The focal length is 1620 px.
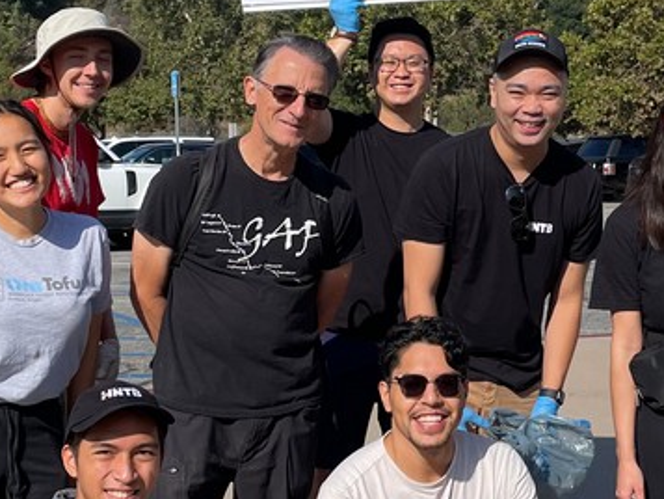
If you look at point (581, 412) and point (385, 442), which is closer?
point (385, 442)

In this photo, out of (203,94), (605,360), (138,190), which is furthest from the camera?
(203,94)

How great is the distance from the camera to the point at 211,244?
4.25m

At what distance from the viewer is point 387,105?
17.2 feet

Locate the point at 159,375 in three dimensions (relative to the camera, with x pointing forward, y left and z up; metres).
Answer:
(4.36, 0.46, -0.34)

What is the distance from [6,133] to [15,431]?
710 millimetres

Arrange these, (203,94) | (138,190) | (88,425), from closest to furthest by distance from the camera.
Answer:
1. (88,425)
2. (138,190)
3. (203,94)

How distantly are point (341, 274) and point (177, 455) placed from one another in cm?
65

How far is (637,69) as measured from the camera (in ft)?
149

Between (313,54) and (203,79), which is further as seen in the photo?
(203,79)

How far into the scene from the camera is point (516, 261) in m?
4.64

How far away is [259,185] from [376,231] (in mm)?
901

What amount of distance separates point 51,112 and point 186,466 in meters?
1.05

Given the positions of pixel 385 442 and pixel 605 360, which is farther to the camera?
pixel 605 360

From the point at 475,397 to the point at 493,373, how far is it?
99 mm

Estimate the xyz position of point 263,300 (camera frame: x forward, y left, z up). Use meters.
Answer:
(4.25, 0.18, -0.13)

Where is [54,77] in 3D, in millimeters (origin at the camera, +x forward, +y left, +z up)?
(4527, 767, 477)

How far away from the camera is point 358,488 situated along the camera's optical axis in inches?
148

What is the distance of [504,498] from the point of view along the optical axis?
12.5 ft

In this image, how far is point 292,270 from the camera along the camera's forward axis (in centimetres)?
426

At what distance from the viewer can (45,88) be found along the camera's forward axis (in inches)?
180

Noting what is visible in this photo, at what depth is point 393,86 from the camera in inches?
204

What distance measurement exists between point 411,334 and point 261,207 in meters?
0.69
